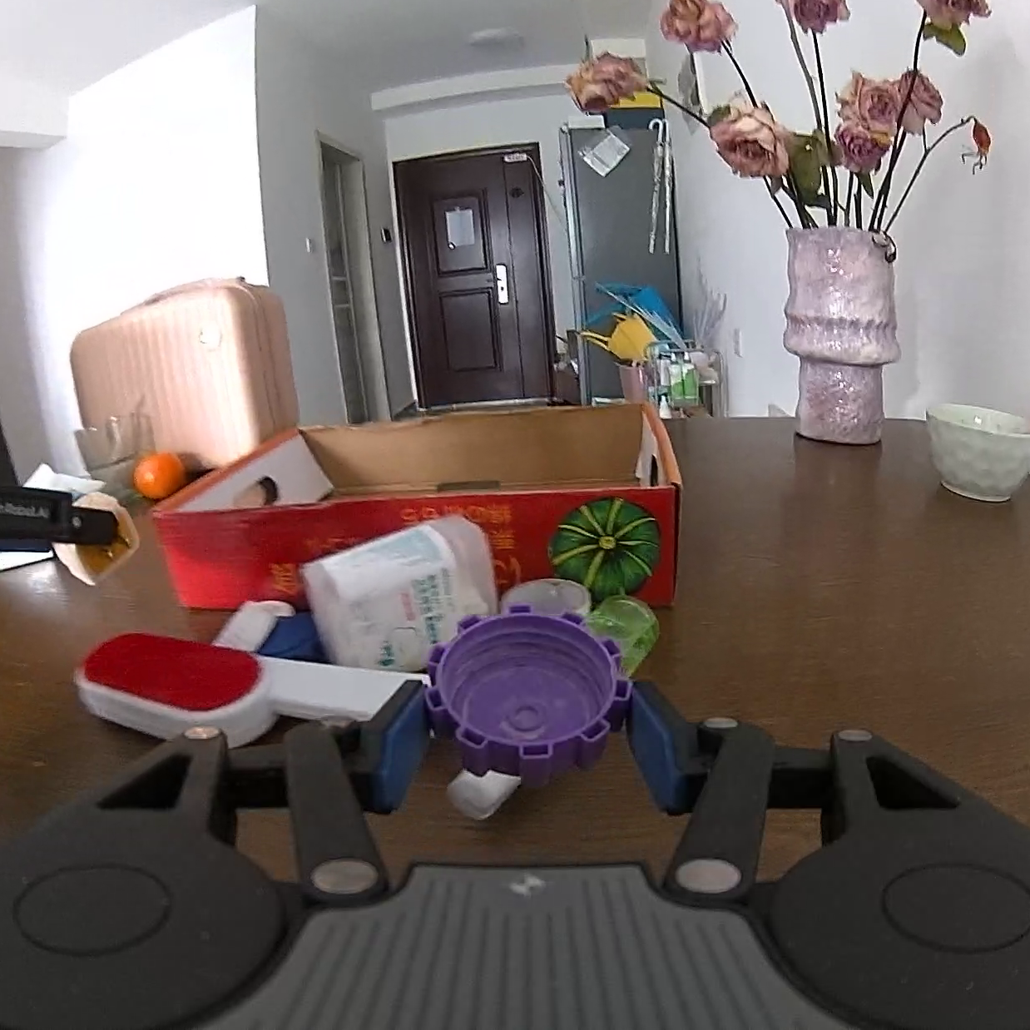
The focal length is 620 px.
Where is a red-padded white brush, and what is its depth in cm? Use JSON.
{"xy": [187, 681], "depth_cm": 24.8}
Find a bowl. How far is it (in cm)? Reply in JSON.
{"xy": [982, 448], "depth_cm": 41.1}
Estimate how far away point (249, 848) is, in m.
0.192
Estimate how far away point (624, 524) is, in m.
0.320
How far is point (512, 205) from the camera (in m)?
4.286
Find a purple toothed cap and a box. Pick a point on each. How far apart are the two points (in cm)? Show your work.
Purple toothed cap: at (528, 698), depth ≈ 13.7 cm
Box: at (361, 520), depth ≈ 33.9 cm
Difference across the image ≈ 10.7 cm
Depth difference = 33.9 - 13.7 = 20.2 cm
Straight-line distance = √(difference across the image² + depth difference²) = √(10.7² + 20.2²) = 22.9 cm
